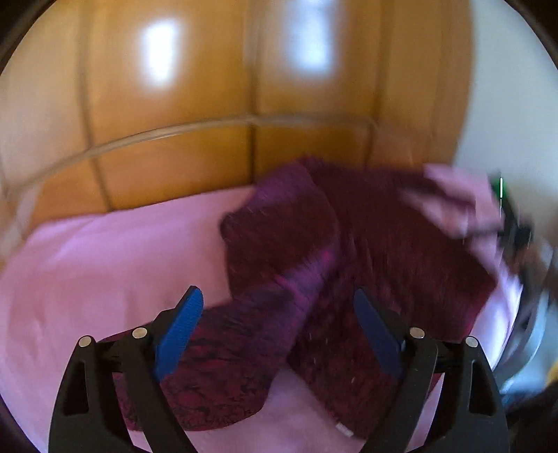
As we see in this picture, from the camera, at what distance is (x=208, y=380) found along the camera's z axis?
0.522 feet

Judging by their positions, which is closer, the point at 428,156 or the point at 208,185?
the point at 208,185

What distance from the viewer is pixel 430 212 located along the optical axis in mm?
437

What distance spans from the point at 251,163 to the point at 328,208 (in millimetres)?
301

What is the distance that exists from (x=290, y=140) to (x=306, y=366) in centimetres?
53.8

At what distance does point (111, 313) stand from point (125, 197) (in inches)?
15.33

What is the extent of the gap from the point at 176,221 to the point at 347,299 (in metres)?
0.302

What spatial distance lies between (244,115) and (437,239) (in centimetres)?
49.8

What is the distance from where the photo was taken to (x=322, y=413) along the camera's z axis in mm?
145

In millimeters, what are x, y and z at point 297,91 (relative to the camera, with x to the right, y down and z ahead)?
(48, -365, 471)

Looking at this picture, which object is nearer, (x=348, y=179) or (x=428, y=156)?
(x=348, y=179)

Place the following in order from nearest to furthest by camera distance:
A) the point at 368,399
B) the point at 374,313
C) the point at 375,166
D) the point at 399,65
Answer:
the point at 374,313 → the point at 368,399 → the point at 399,65 → the point at 375,166

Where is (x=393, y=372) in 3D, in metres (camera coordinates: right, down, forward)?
(0.042, 0.051, 0.059)

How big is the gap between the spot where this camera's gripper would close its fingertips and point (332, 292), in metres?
0.126

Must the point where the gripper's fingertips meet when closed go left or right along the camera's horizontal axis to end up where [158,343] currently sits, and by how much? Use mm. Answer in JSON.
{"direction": "left", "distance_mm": 44}

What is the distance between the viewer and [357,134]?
0.605m

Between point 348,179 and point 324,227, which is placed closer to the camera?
point 324,227

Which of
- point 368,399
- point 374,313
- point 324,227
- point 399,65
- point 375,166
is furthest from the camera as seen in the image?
point 375,166

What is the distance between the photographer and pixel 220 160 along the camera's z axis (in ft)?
1.721

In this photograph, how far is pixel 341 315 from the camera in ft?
0.692

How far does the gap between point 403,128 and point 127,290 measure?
908 mm

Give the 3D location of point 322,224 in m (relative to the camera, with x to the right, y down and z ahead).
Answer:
(0.064, -0.012, 0.315)

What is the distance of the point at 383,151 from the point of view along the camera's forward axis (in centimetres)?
67.7

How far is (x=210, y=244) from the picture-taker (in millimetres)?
310

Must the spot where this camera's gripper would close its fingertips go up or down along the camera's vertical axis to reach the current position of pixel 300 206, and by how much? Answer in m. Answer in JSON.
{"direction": "up", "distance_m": 0.078}

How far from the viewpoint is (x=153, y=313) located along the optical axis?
0.209m

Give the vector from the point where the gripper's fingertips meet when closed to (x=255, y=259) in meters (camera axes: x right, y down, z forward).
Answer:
(-0.029, 0.000, 0.142)
